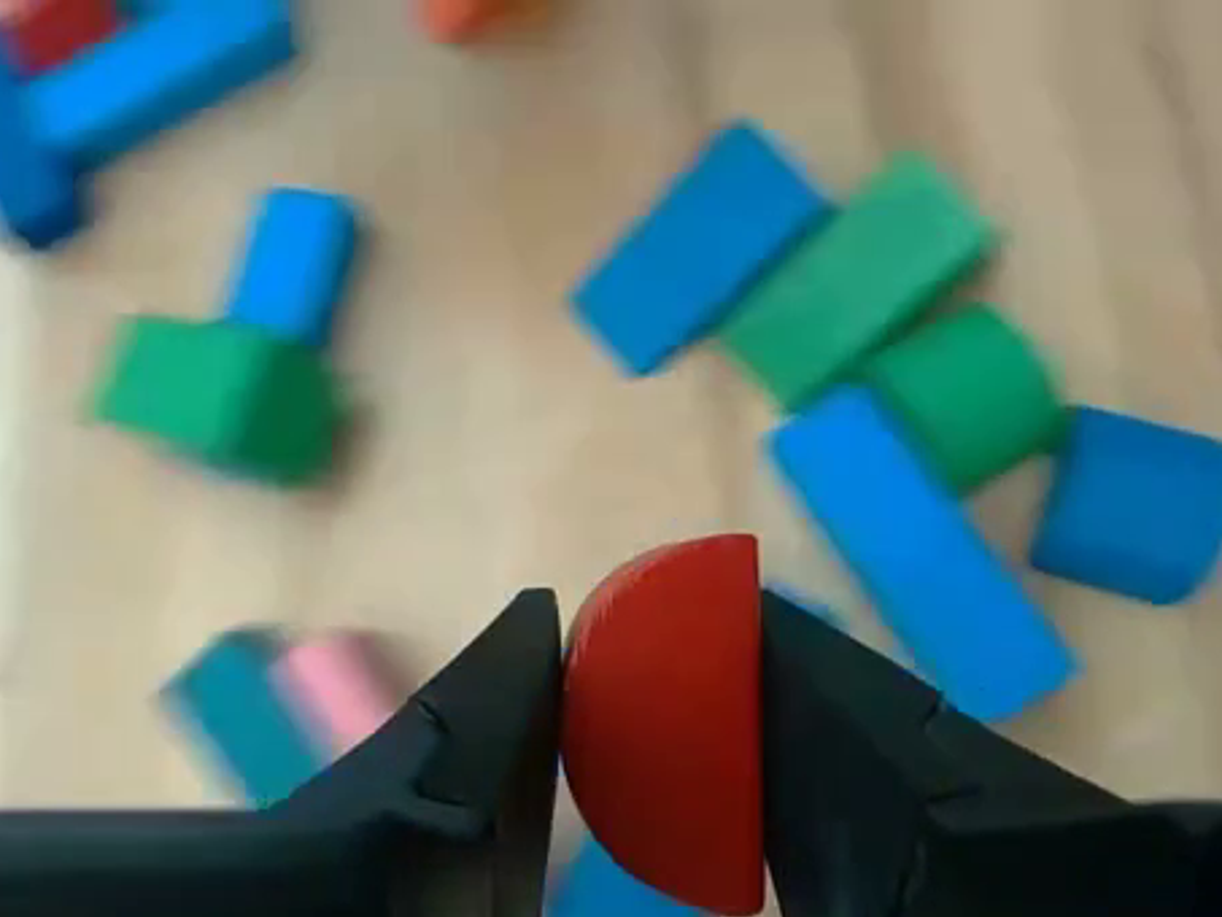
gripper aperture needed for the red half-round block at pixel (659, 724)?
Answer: 2.0 cm
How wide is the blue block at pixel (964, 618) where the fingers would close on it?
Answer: 2.6 cm
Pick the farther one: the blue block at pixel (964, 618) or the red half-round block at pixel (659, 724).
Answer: The blue block
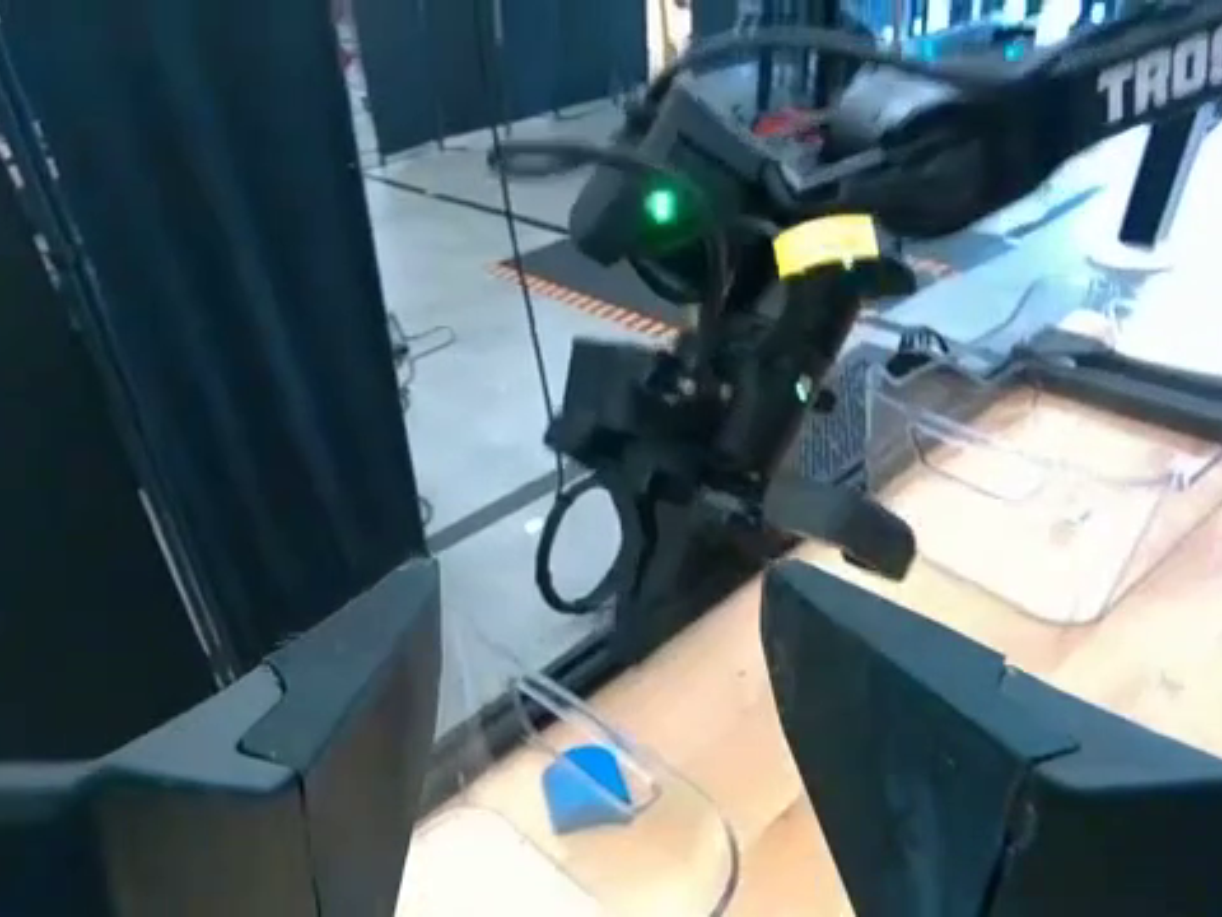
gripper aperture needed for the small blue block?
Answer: 3.8 cm
